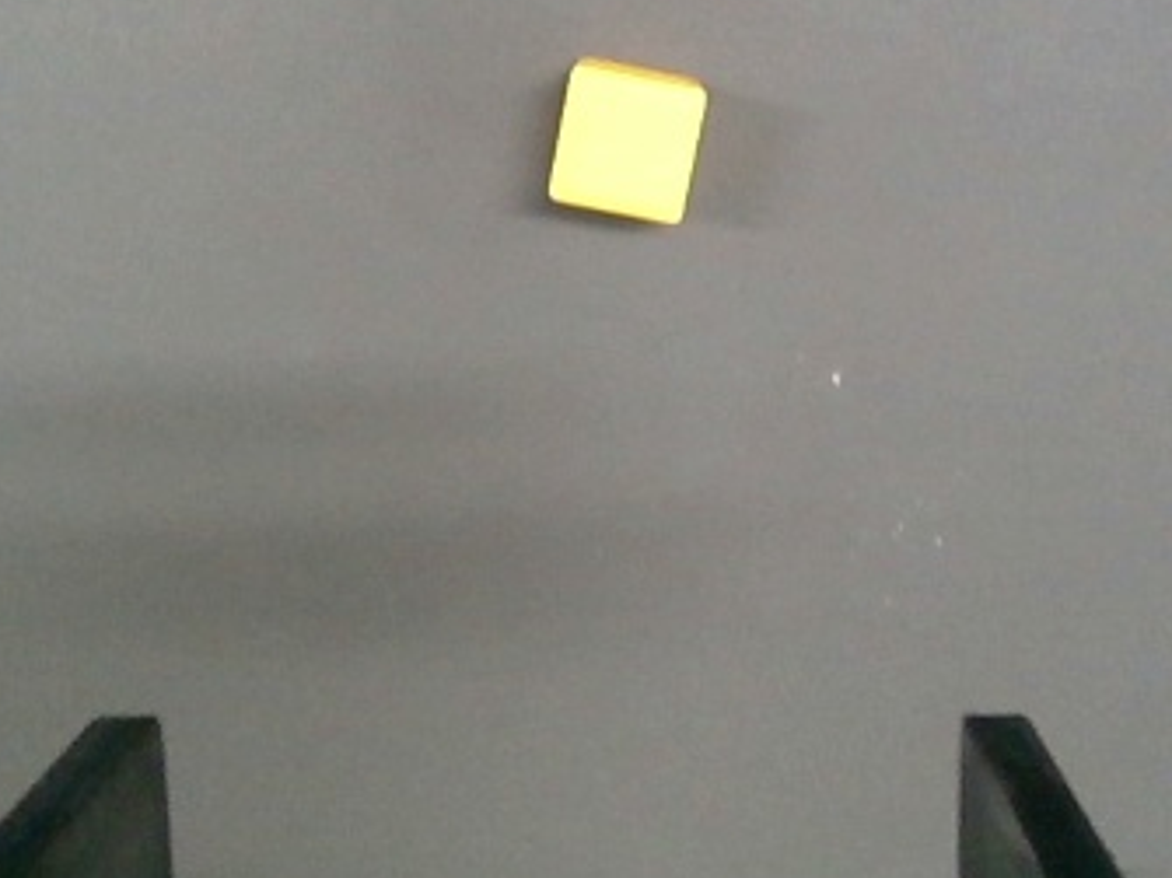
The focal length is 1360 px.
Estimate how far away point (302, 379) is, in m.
0.56
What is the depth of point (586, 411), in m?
0.57
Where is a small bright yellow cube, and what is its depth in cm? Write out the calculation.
Location: (627, 141)
Edge pixels: (613, 215), (642, 68)
Size in the image = sqrt((642 - 613)^2 + (215 - 68)^2) = 150 px
Actual size ≈ 5.5 cm
Distance from the camera = focal length * actual size / size in the image = 1360 * 5.5 / 150 = 49.9 cm
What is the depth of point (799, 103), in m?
0.54
